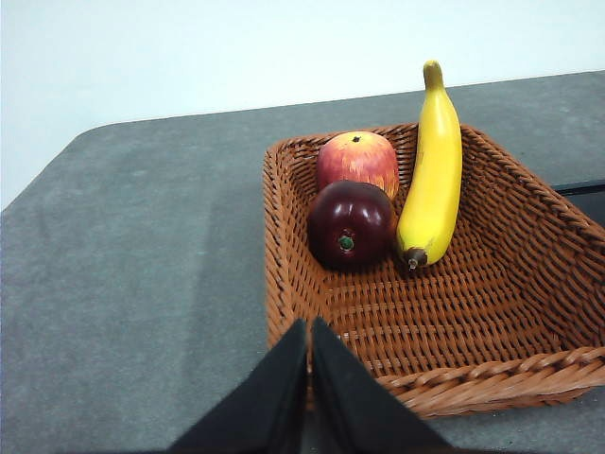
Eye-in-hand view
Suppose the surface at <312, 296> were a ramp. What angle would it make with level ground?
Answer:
67 degrees
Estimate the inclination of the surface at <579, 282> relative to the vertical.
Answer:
25 degrees
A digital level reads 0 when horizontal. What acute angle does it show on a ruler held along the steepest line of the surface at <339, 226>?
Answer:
68 degrees
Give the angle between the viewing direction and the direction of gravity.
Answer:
57 degrees
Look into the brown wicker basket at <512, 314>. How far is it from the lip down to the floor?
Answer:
5.5 cm
